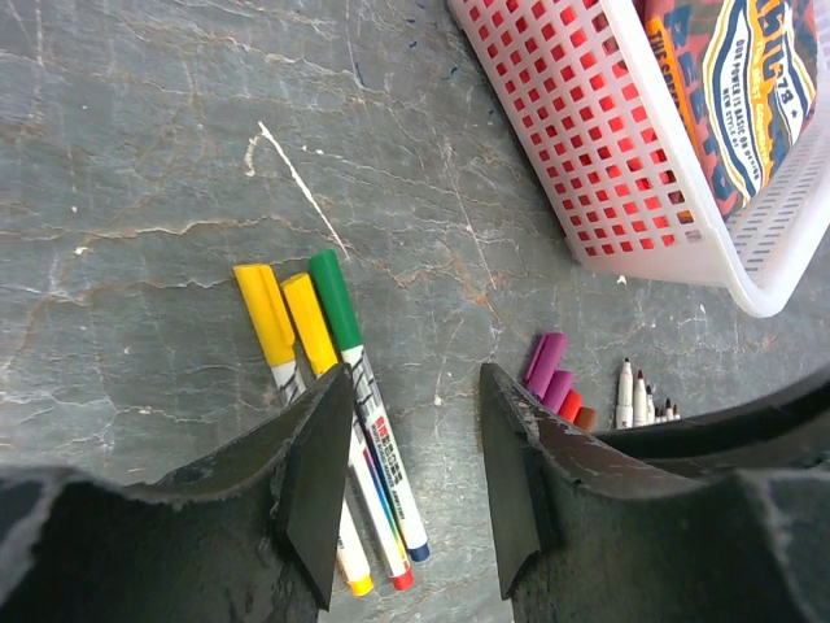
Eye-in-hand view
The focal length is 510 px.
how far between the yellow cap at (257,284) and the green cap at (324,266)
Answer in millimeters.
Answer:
28 mm.
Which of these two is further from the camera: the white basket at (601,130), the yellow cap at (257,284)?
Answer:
The white basket.
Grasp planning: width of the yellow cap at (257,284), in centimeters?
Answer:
1.3 cm.
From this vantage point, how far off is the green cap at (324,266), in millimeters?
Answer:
207 mm.
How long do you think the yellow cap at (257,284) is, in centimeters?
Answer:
4.0 cm.
